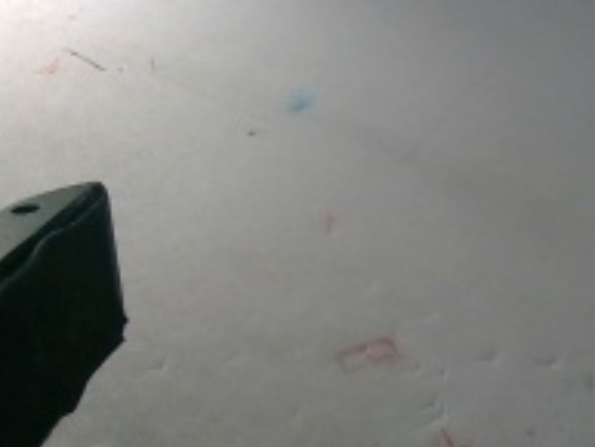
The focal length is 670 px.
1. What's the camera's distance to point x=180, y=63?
Somewhere near 25.5cm.
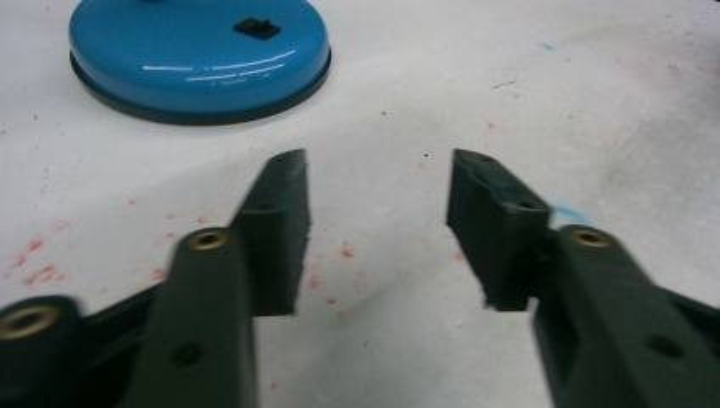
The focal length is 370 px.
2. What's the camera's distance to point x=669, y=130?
Somewhere near 23.9cm.
